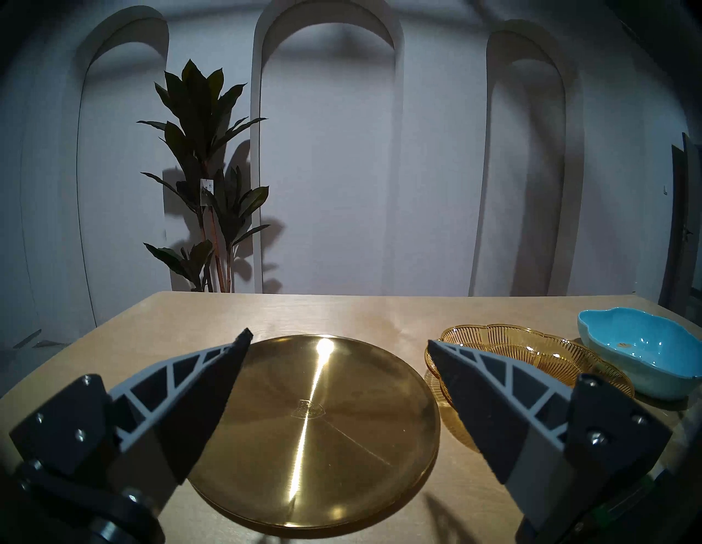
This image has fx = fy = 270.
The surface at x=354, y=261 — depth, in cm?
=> Around 171.7cm
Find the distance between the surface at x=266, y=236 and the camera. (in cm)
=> Around 164.2cm
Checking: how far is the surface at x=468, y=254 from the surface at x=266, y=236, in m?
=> Around 1.238m
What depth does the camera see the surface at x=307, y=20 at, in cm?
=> Around 134.6cm
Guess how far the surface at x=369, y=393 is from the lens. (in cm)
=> Around 25.2cm
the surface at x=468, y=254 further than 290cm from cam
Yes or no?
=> No
